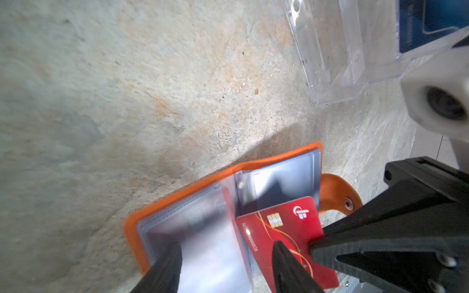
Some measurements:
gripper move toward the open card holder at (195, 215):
Left: 1.8 cm; up: 1.1 cm; forward: 1.4 cm.
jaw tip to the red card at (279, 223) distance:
4.3 cm.
